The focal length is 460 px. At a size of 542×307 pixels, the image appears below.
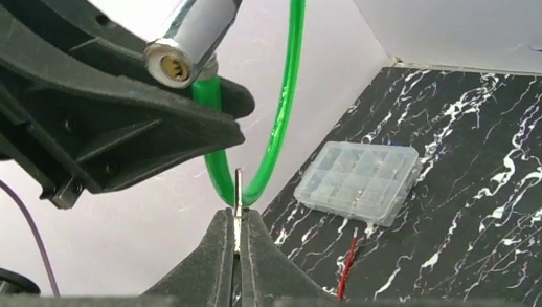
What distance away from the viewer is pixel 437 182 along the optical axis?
2.378 ft

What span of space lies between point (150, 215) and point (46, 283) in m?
0.220

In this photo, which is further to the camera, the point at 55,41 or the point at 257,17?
the point at 257,17

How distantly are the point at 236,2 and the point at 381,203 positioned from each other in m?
0.591

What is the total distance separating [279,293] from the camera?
0.264 feet

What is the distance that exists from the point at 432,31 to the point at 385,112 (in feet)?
0.570

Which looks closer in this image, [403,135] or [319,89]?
[403,135]

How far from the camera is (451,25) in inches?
32.92

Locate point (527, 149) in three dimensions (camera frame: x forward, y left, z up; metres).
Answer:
(0.669, -0.368, 0.006)

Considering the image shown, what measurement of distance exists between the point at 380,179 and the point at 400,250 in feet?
0.415

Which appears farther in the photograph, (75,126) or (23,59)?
(75,126)

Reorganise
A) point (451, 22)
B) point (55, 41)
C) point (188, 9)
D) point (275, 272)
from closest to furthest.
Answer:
point (275, 272) → point (188, 9) → point (55, 41) → point (451, 22)

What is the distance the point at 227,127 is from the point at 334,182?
641 mm

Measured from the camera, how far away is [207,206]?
92.6 centimetres

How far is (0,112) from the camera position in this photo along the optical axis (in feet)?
0.640

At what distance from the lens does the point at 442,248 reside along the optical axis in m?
0.643

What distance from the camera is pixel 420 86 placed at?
0.912 m

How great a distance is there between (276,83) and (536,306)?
1.965 feet

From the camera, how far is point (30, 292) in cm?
47.9

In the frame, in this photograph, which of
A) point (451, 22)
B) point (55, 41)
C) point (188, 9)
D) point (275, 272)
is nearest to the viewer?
point (275, 272)

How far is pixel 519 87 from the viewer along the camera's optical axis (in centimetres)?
75.7

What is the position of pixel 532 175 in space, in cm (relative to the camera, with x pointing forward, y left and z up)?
(63.8, -35.6, -3.0)

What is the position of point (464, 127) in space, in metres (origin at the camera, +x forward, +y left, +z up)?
(0.770, -0.319, 0.043)
